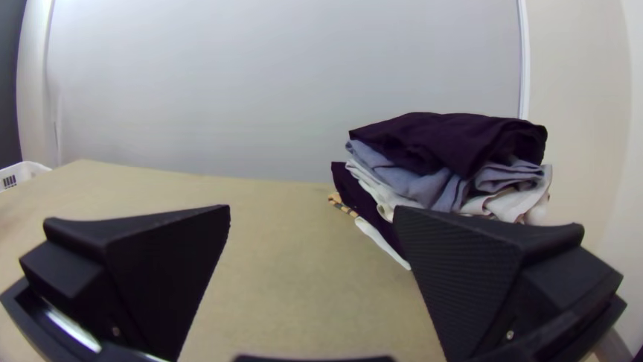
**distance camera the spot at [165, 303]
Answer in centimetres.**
5.7 centimetres

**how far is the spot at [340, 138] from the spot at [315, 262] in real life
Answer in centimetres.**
38.3 centimetres

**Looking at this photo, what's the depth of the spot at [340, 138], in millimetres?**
628 millimetres

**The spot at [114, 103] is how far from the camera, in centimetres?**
62.6 centimetres

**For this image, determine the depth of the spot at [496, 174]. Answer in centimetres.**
21.4 centimetres

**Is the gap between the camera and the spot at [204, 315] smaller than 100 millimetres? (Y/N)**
N

